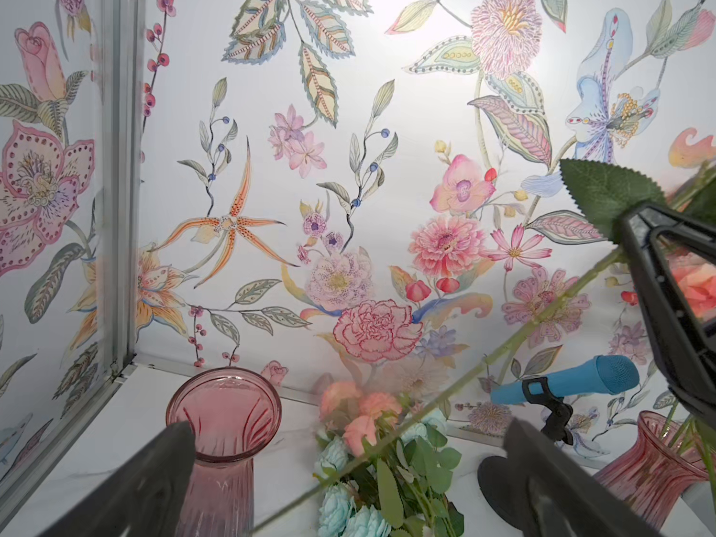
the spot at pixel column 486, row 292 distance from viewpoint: 0.568 m
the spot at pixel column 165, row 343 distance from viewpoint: 0.598 m
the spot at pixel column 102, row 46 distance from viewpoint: 0.382 m
